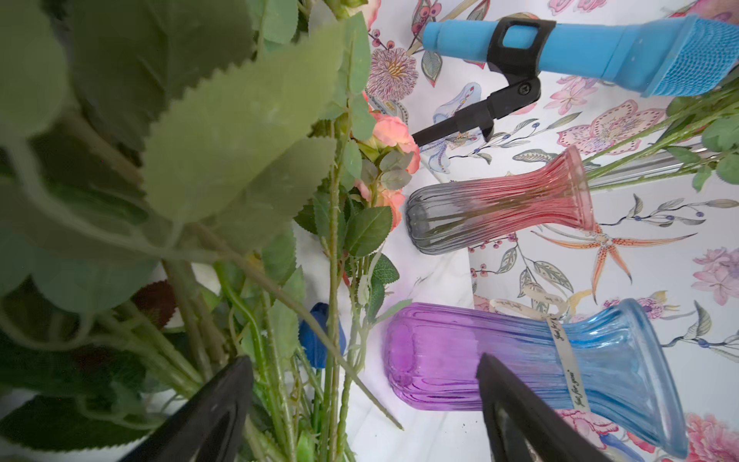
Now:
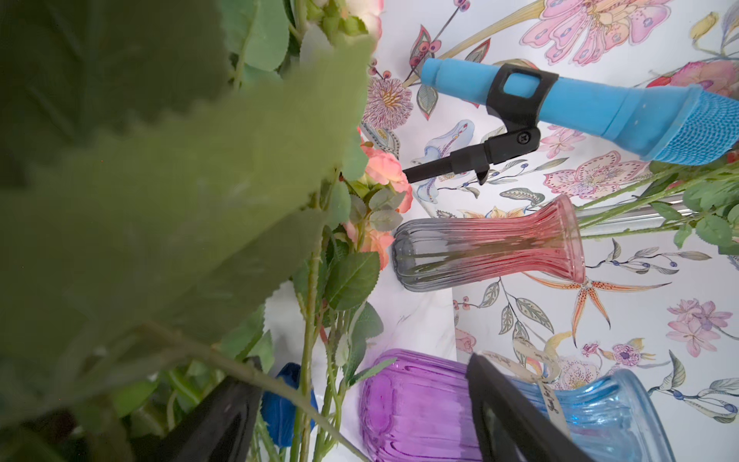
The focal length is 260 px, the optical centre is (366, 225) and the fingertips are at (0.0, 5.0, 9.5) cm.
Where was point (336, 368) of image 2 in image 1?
[359, 307]
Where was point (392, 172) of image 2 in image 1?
[399, 134]
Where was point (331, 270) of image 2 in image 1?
[350, 225]
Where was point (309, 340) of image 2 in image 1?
[334, 281]
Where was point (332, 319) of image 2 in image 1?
[353, 267]
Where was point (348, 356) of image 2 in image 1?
[369, 297]
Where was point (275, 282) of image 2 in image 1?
[301, 199]
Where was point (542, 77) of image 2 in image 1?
[540, 26]
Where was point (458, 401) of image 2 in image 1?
[474, 338]
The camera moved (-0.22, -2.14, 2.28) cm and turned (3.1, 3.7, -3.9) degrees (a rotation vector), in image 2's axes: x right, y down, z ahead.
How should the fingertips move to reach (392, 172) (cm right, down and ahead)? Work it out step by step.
In image 1: (399, 134)
Lens distortion: small, but non-square pixels can throw off triangulation
Depth by eye ≈ 22.4 cm
Right of the camera ≈ 2.3 cm
Down from the camera ≈ -4.3 cm
From the fingertips = (right, down, depth) - fingertips = (2.3, -4.3, 22.4) - (0.0, 5.0, 9.5) = (2.3, -9.3, 12.9) cm
Is that point where the fingertips would close? no
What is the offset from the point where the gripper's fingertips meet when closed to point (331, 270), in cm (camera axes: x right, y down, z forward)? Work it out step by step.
In image 1: (350, 225)
Lens distortion: small, but non-square pixels can throw off triangulation
Depth by eye ≈ 18.6 cm
Right of the camera = (x - centre x) × depth / focal length = (331 - 366) × 18.6 / 260 = -2.5 cm
Down from the camera = (y - centre y) × depth / focal length = (270 - 225) × 18.6 / 260 = 3.2 cm
From the fingertips = (right, down, depth) - fingertips = (-2.5, 3.2, 18.6) - (0.0, 5.0, 9.5) = (-2.5, -1.8, 9.1) cm
Is that point where the fingertips would close? no
